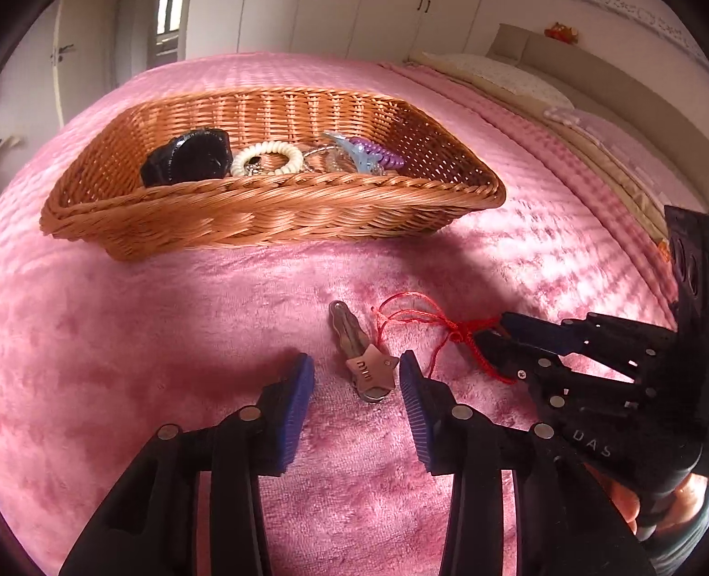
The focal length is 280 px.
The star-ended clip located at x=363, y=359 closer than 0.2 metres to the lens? Yep
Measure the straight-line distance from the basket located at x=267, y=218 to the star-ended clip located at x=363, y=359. 0.084 metres
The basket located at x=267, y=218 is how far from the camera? 0.135 metres
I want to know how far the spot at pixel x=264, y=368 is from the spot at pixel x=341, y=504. 0.068 metres
